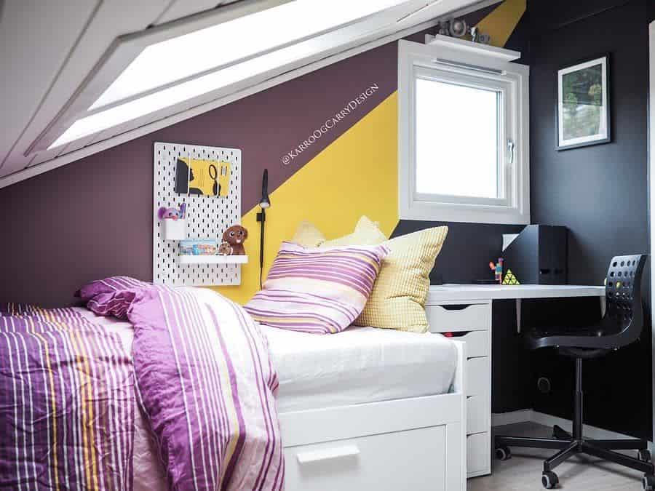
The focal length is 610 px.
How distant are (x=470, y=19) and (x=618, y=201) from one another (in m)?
1.25

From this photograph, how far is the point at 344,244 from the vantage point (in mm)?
2600

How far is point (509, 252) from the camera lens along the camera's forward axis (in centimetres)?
334

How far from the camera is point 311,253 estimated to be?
2.49m

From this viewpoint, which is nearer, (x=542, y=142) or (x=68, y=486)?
(x=68, y=486)

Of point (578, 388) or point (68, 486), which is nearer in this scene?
point (68, 486)

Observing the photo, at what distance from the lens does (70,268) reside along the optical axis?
241cm

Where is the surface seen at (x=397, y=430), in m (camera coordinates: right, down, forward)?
(0.22, 0.59, 1.93)

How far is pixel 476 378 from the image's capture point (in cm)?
255

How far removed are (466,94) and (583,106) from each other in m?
0.62

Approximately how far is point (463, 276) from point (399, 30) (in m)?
1.32

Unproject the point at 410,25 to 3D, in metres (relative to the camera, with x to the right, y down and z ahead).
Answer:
(0.41, -1.09, 3.03)

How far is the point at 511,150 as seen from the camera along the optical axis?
11.5ft

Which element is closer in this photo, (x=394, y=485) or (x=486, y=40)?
(x=394, y=485)

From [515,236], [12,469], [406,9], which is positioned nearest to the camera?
[12,469]

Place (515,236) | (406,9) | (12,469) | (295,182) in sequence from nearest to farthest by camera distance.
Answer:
(12,469)
(406,9)
(295,182)
(515,236)

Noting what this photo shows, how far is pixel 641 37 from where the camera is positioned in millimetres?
2920

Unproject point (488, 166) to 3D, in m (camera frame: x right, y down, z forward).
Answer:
(0.93, -0.46, 3.54)

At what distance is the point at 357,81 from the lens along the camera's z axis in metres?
3.03

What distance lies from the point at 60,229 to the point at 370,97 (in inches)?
62.1

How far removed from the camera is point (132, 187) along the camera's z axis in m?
2.53

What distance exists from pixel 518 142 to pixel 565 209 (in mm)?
479

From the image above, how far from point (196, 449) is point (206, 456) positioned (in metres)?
0.03
